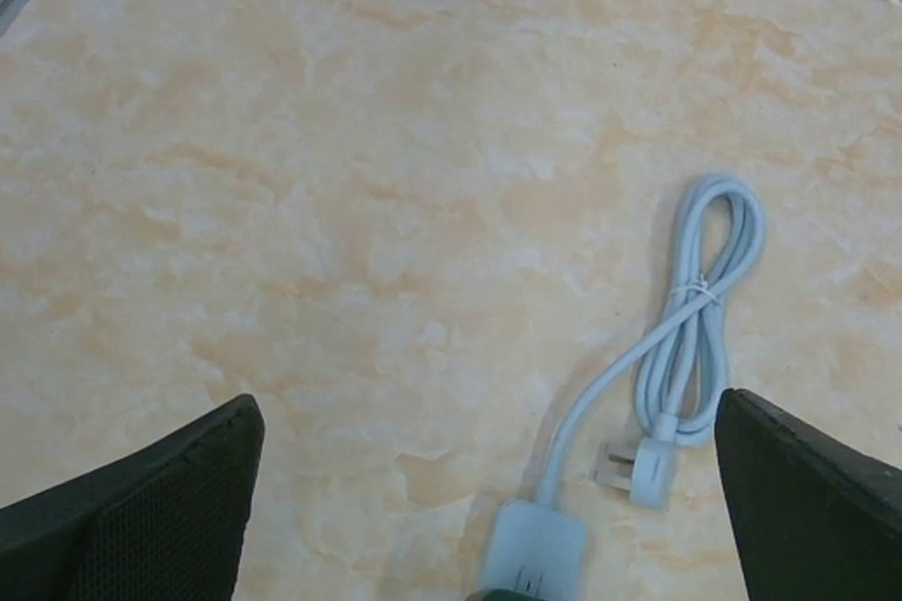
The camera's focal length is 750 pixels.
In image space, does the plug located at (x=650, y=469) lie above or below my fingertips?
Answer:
below
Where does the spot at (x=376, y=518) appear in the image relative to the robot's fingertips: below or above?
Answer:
below
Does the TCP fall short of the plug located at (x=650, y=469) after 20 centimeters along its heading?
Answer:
no
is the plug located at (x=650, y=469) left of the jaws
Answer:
no
